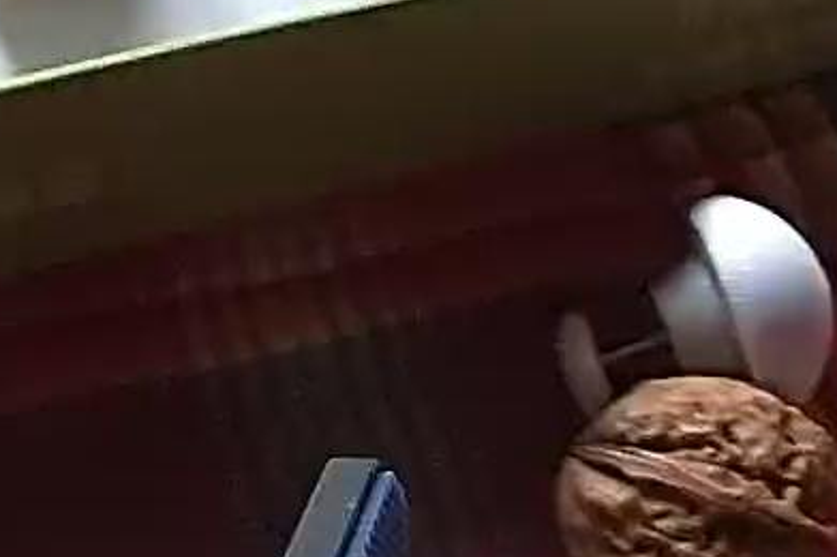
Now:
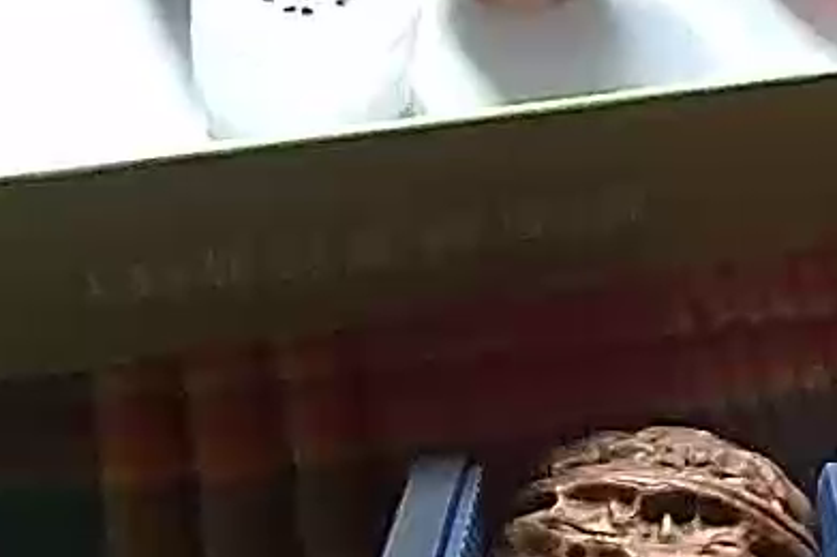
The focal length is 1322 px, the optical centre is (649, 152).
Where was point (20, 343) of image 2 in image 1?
out of view
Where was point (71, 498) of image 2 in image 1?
out of view
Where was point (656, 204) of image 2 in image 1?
[118, 176]
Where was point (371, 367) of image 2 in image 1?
out of view
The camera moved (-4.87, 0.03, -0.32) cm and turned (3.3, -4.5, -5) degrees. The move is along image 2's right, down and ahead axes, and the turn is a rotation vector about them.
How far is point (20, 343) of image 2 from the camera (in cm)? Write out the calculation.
In image 1: out of view, so can't triangulate
Depth ≈ 12.6 cm
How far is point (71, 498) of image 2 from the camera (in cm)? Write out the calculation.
In image 1: out of view, so can't triangulate
Depth ≈ 12.5 cm
